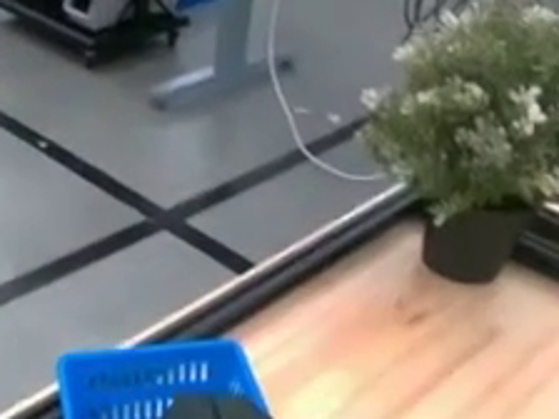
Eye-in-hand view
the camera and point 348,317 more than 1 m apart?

No.

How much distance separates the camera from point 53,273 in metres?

About 2.01 m.

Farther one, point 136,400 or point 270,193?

Point 270,193.

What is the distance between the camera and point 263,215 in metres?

About 2.38 m.

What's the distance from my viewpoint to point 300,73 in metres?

About 3.32 m.

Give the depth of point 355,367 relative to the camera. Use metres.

About 0.58 m.

